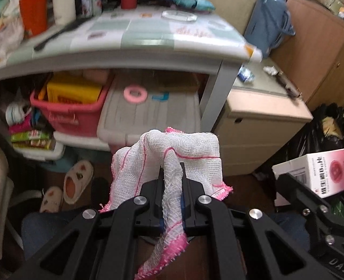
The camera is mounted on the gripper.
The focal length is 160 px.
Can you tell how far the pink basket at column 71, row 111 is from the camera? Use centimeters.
The depth is 39.5 cm.

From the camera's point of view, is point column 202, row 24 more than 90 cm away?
No

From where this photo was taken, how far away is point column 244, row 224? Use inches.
I'd say 2.7 in.

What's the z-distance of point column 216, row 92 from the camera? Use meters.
0.389 m.

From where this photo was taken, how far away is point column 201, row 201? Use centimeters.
8.0 cm.

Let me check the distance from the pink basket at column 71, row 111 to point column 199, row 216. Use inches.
It's about 17.8 in.

